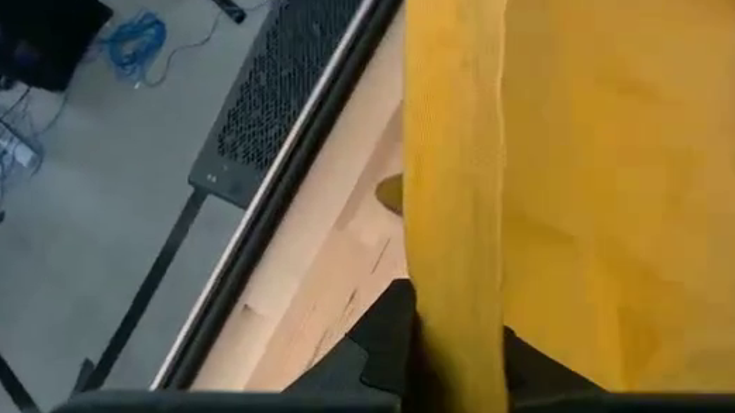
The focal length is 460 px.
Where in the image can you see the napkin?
(623, 176)

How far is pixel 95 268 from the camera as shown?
1.741 m

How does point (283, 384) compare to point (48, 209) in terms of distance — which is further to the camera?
point (48, 209)

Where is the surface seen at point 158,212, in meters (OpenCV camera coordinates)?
(-0.769, 0.022, 1.681)

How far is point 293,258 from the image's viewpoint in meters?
0.422

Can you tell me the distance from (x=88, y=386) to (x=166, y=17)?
1493 mm

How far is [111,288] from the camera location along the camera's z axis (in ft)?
5.498

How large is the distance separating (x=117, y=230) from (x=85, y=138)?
1.729 ft

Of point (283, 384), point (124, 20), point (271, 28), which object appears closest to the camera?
point (283, 384)

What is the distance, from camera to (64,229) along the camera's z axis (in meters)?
1.889

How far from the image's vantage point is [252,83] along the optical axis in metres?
0.816

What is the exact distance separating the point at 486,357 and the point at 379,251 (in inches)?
12.72

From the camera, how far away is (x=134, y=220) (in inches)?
67.88

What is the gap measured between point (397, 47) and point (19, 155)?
2.384 m

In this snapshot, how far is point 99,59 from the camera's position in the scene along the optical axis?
2092 millimetres

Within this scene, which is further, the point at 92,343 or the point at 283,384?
the point at 92,343

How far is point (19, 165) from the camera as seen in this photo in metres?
2.149

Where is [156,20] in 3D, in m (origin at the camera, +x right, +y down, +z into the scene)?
(-0.901, -0.795, 1.979)
